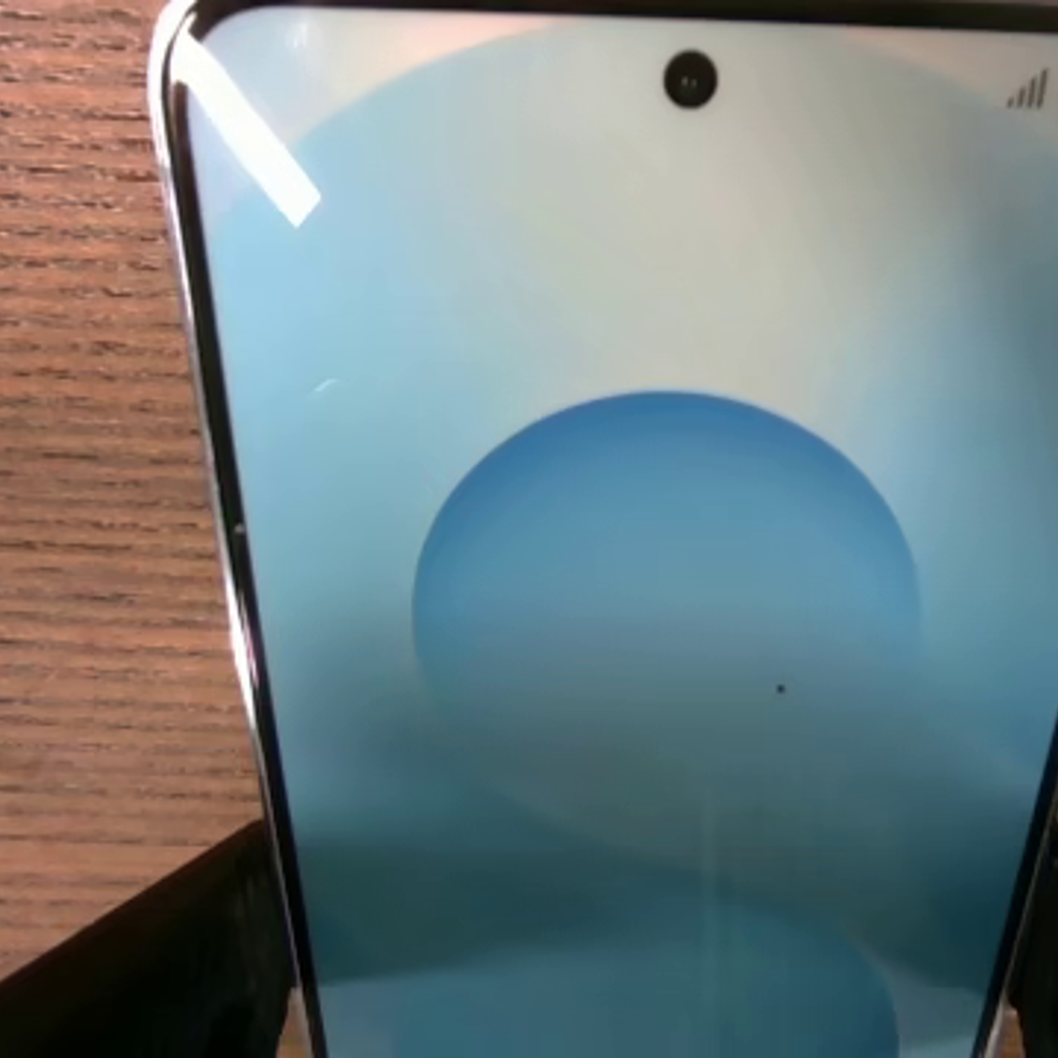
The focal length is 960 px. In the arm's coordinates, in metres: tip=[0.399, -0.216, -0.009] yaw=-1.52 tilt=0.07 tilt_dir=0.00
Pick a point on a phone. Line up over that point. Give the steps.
Phone: pixel (689, 283)
Spot straight below the gripper: (650, 868)
Error right in the image ≈ 0.003 m
Error up in the image ≈ 0.058 m
Image right, in the arm's axes = (cos(yaw), sin(yaw)) = (cos(-1.52), sin(-1.52)) = (0.051, -0.999)
Image up, in the arm's axes = (-sin(yaw), cos(yaw)) = (0.999, 0.051)
Move = error right × image right + error up × image up = 0.003 × (0.051, -0.999) + 0.058 × (0.999, 0.051) = (0.058, 0.000) m
New position = tip + move = (0.399, -0.216) + (0.058, 0.000) = (0.457, -0.216) m
Distance to move = √(0.058² + 0.000²) = 0.058 m
Lined up before the move (within 0.02 m)? 0.058 ≥ 0.02, so no
